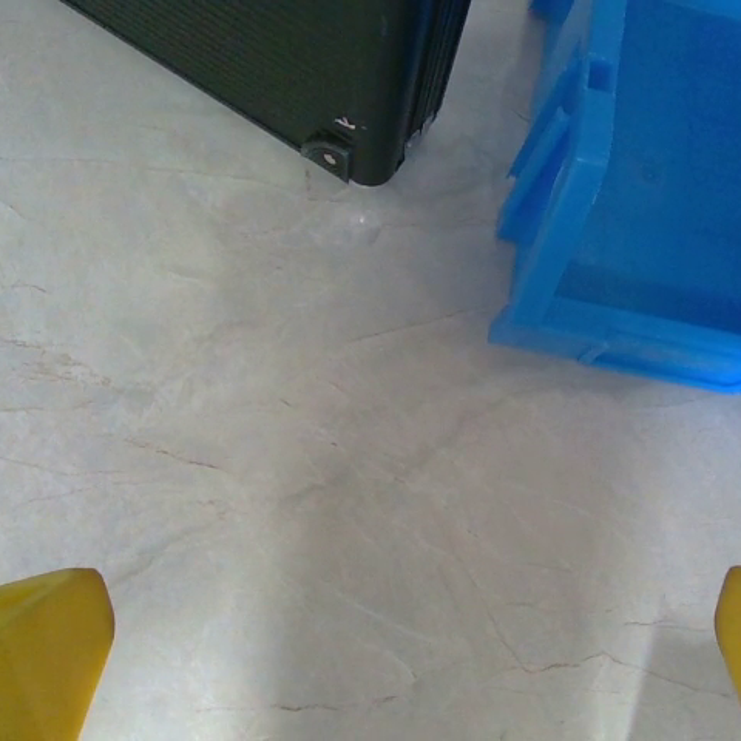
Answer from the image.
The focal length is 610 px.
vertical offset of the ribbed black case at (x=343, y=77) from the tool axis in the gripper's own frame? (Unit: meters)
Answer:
0.072 m up
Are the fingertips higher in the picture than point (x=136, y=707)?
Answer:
yes
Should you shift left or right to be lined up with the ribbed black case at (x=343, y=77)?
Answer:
left
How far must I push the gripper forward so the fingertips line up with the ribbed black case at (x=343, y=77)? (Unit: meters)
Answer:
approx. 0.162 m
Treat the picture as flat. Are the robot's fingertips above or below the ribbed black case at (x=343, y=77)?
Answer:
below
